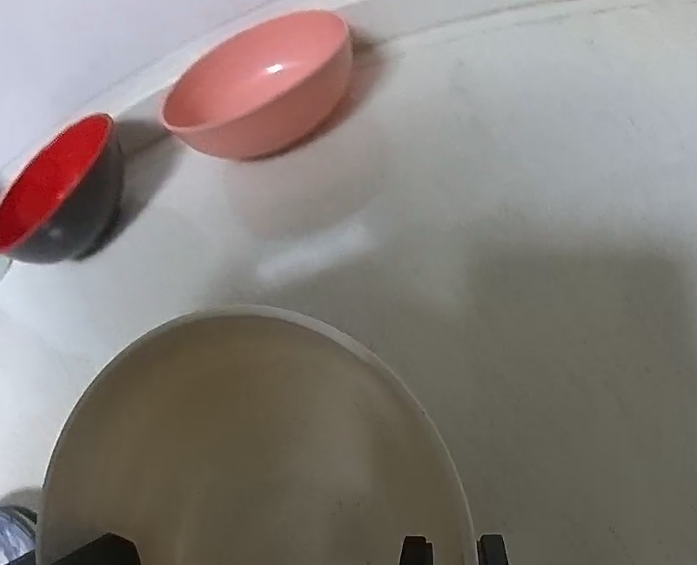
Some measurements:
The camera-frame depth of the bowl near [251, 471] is 15.8 centimetres.
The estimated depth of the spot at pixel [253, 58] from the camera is 35.9 centimetres.
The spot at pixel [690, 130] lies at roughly 23.9 centimetres from the camera.
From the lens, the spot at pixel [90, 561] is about 12.6 centimetres away.
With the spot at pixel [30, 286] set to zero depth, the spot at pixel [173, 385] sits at -22.6 centimetres.
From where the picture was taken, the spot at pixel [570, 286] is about 20.9 centimetres away.
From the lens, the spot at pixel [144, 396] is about 15.2 centimetres away.
